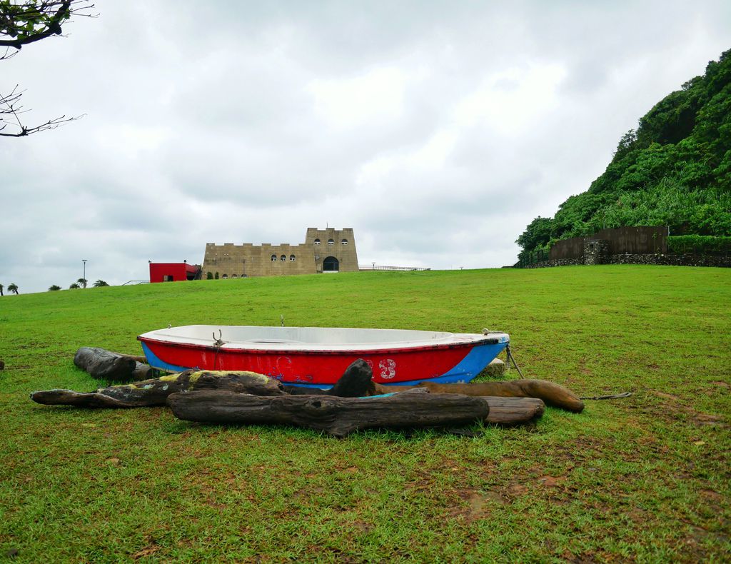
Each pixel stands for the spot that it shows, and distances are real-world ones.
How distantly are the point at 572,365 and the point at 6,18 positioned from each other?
945cm

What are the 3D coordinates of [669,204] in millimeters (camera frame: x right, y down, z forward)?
(24887, -6331, 36250)

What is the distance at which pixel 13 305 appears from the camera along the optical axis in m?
24.5

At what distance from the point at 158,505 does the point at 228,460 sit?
32.4 inches

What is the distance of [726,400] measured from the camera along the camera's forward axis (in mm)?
5688

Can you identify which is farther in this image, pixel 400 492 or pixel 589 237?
pixel 589 237

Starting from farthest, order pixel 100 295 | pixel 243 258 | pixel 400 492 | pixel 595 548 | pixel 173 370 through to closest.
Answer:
pixel 243 258 > pixel 100 295 > pixel 173 370 > pixel 400 492 > pixel 595 548

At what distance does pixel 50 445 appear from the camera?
468cm

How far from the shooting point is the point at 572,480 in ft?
11.8

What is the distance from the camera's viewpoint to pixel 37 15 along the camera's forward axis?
5449 mm

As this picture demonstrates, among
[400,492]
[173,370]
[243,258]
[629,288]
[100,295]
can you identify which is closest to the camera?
[400,492]

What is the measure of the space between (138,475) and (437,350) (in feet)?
11.5

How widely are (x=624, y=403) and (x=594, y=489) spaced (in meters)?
2.68

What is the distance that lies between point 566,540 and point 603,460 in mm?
1409

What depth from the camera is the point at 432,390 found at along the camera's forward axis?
5.45 m

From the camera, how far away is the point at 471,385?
552 centimetres

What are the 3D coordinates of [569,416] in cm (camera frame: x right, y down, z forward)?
(234, 155, 510)

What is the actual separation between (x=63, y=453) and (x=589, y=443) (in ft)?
17.2

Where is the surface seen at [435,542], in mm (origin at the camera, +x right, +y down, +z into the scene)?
(448, 1675, 2855)

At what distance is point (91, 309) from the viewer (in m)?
20.4

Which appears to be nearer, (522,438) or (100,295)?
(522,438)

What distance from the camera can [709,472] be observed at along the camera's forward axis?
3729mm

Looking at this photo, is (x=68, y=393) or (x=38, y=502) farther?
(x=68, y=393)
